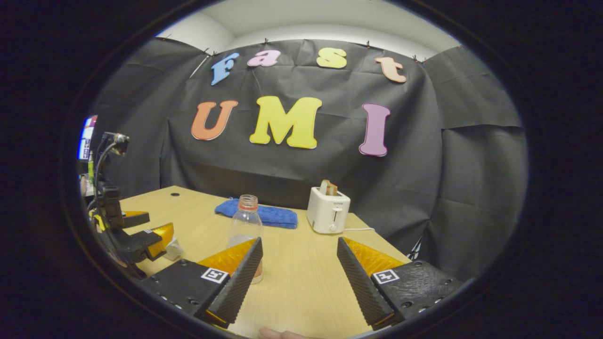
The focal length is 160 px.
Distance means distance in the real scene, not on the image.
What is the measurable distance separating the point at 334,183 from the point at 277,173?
0.291m

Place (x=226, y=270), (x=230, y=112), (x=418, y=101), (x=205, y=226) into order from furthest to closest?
(x=230, y=112) > (x=418, y=101) > (x=205, y=226) > (x=226, y=270)

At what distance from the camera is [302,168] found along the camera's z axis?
746 millimetres

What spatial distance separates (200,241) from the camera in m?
0.334

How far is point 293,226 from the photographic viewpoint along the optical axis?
0.567 m

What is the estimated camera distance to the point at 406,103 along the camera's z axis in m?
0.604

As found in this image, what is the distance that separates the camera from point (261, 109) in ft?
2.514

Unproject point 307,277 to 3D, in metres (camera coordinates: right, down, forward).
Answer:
(0.011, 0.282, 0.277)

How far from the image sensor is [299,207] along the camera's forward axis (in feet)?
2.602

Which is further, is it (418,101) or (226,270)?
(418,101)

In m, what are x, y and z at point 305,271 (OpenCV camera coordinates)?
(0.007, 0.279, 0.300)

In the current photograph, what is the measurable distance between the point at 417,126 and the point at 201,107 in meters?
1.389

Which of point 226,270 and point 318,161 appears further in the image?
point 318,161

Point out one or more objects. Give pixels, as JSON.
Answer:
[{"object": "clear plastic water bottle", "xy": [247, 229]}]

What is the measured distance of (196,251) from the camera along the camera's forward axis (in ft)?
0.927

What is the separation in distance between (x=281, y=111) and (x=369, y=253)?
813 mm

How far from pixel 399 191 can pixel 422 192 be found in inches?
5.83

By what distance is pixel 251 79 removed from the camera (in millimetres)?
778
